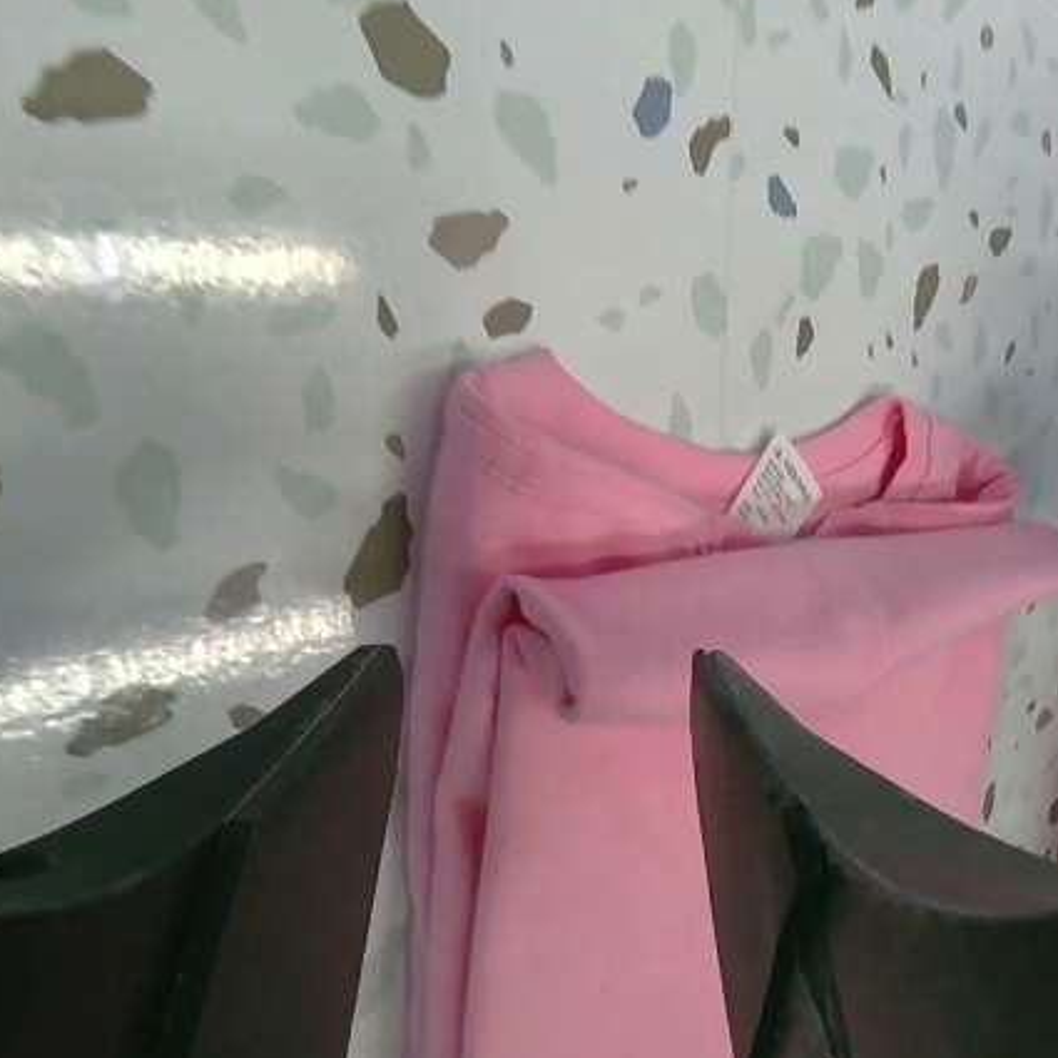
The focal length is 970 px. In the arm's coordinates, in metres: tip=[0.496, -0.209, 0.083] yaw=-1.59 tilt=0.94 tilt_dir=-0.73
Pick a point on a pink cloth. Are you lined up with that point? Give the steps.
Pink cloth: at (561, 949)
Spot straight below the gripper: (325, 576)
Offset right in the image ≈ 0.043 m
Offset up in the image ≈ -0.092 m
Image right, in the arm's axes = (cos(yaw), sin(yaw)) = (cos(-1.59), sin(-1.59)) = (-0.019, -1.000)
Image up, in the arm's axes = (-sin(yaw), cos(yaw)) = (1.000, -0.019)
Move = offset right × image right + offset up × image up = 0.043 × (-0.019, -1.000) + (-0.092) × (1.000, -0.019) = (-0.093, -0.041) m
New position = tip + move = (0.496, -0.209) + (-0.093, -0.041) = (0.403, -0.250) m
Distance to move = √((-0.093)² + (-0.041)²) = 0.102 m
Lined up (within 0.02 m)? 0.102 ≥ 0.02, so no
